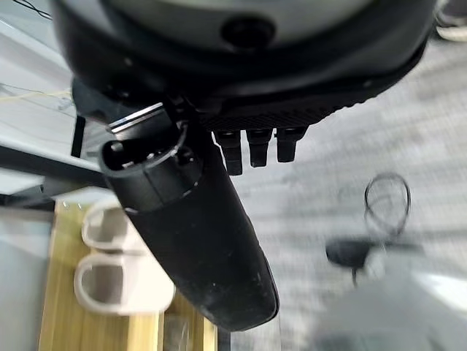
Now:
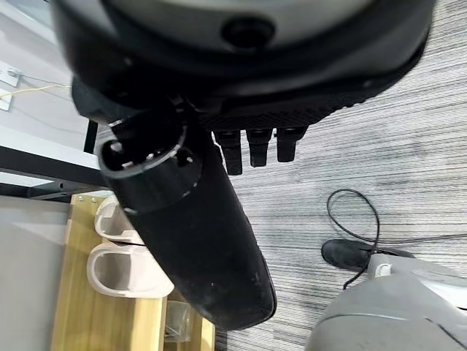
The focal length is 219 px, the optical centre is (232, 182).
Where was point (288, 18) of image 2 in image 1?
on the gripper
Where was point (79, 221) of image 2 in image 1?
[65, 232]
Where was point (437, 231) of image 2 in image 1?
[443, 223]
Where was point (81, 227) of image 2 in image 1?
[66, 237]
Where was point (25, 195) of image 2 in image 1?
[2, 203]
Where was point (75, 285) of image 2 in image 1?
[61, 303]
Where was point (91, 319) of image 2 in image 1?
[80, 341]
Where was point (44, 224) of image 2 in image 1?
[25, 235]
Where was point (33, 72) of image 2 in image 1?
[14, 80]
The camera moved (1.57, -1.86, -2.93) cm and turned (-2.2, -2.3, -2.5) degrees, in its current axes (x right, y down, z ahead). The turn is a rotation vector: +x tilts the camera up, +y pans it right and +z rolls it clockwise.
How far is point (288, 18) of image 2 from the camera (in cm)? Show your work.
Match in image 1: it moves with the camera, so can't triangulate
Depth ≈ 4.2 cm
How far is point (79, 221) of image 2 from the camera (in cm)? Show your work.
Match in image 1: (65, 232)
Lens distortion: small
Corrected for the turn = (65, 232) rotated by (2.2, 2.3, 2.5) degrees = (78, 215)
Disparity in y = 215 − 221 = -6 px, too small to triangulate
Depth ≈ 49.0 cm
